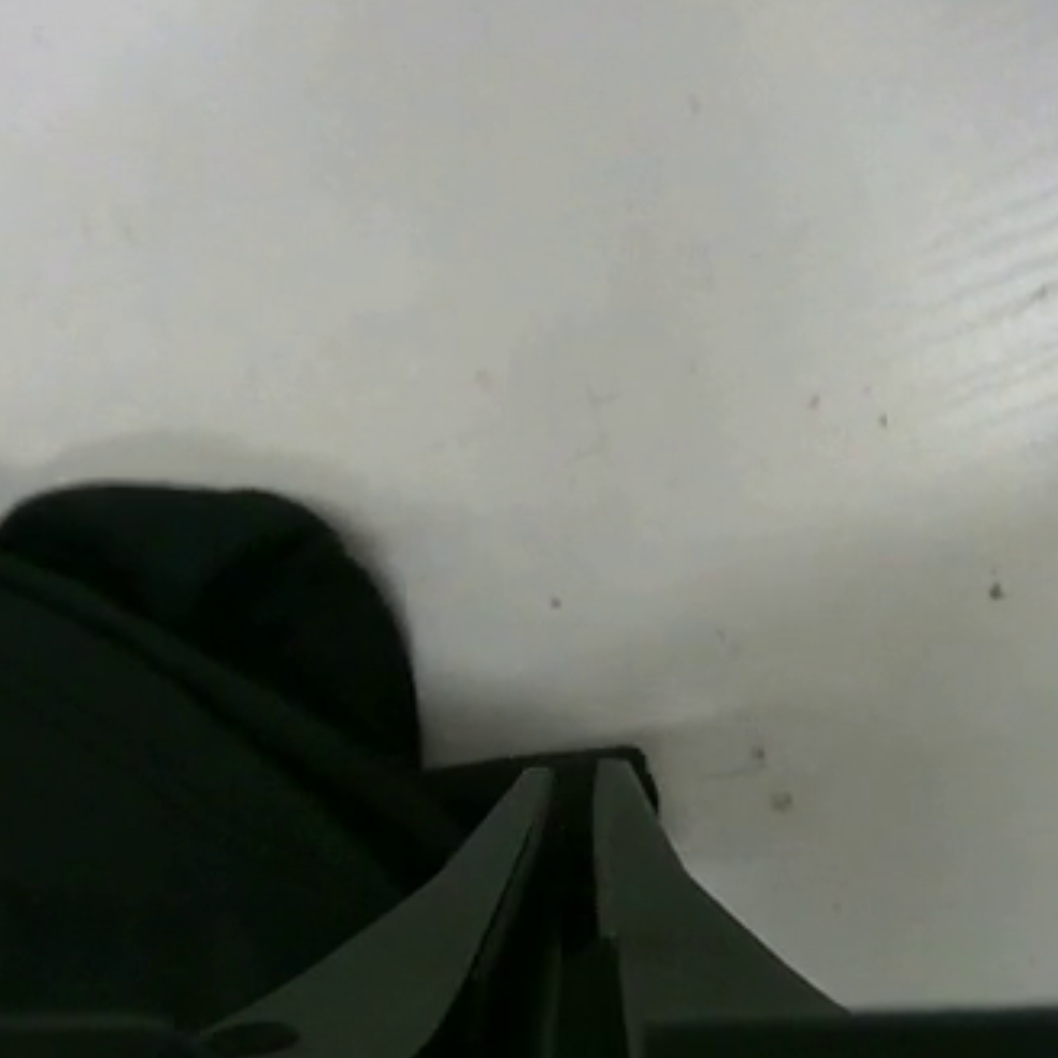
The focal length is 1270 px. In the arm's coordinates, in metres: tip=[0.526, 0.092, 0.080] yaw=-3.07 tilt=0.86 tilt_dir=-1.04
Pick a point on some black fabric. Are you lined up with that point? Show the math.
Black fabric: at (85, 762)
Spot straight below the gripper: (749, 713)
Offset right in the image ≈ -0.133 m
Offset up in the image ≈ -0.017 m
Image right, in the arm's axes = (cos(yaw), sin(yaw)) = (cos(-3.07), sin(-3.07)) = (-0.997, -0.072)
Image up, in the arm's axes = (-sin(yaw), cos(yaw)) = (0.072, -0.997)
Move = offset right * image right + offset up * image up = -0.133 * (-0.997, -0.072) + (-0.017) * (0.072, -0.997) = (0.131, 0.027) m
Target = tip + move = (0.526, 0.092) + (0.131, 0.027) = (0.657, 0.119) m
Length of the move = sqrt(0.131^2 + 0.027^2) = 0.134 m
Lined up (within 0.02 m)? 0.134 >= 0.02, so no
